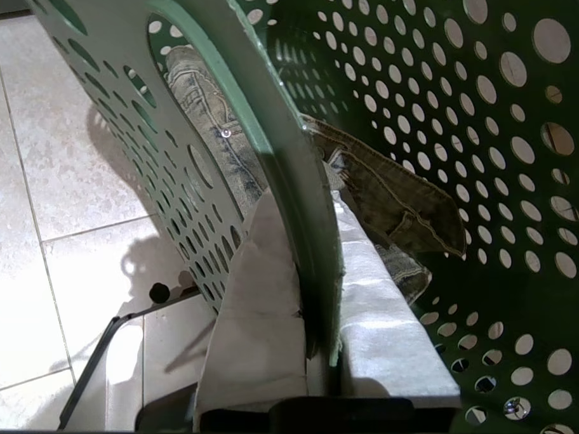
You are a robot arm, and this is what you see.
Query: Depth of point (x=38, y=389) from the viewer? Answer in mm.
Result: 591
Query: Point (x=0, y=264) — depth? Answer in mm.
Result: 612
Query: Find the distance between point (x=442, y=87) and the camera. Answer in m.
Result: 0.231
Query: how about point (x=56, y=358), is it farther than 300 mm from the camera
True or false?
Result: true
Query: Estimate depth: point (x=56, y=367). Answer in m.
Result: 0.602
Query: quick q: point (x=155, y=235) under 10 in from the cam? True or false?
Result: false
